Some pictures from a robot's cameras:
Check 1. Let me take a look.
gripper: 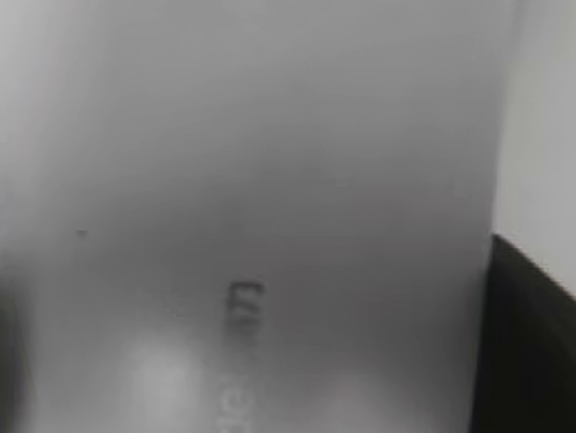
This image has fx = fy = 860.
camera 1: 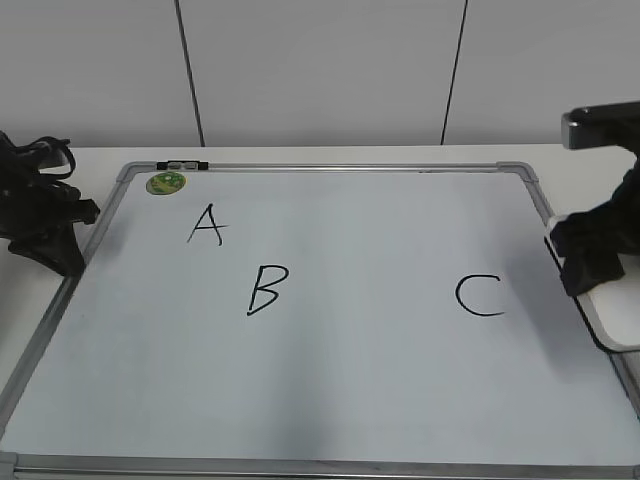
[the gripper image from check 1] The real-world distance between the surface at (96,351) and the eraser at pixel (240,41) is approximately 3.9 centimeters.
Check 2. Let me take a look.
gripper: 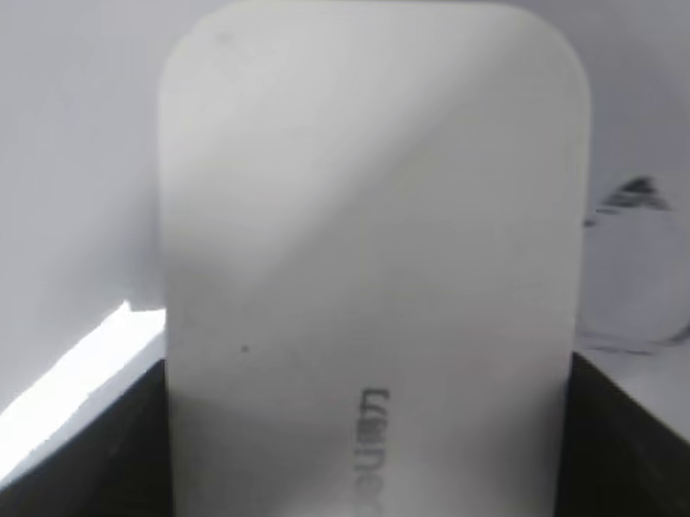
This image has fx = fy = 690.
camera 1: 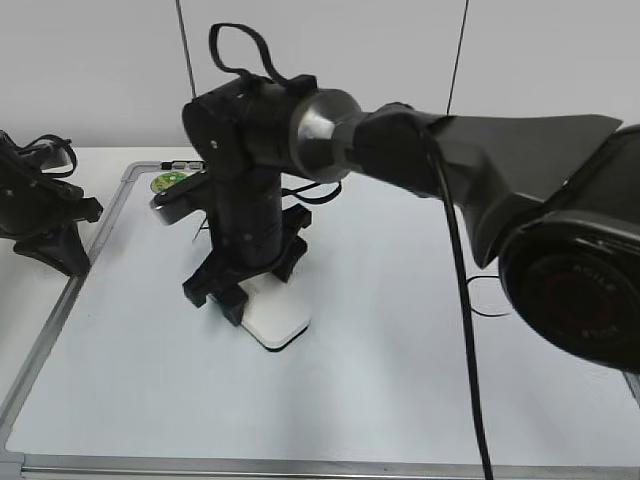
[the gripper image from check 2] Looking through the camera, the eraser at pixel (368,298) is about 9.8 centimeters away.
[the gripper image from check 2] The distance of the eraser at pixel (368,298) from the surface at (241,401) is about 2.4 centimeters.
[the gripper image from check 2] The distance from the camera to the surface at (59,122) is 14.1 centimeters.
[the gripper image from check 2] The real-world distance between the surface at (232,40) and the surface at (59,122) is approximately 6.4 centimeters.
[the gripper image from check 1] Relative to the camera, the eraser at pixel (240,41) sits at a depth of 9.1 centimeters.
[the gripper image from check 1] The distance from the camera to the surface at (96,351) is 10.0 centimeters.
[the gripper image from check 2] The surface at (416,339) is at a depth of 9.9 centimeters.
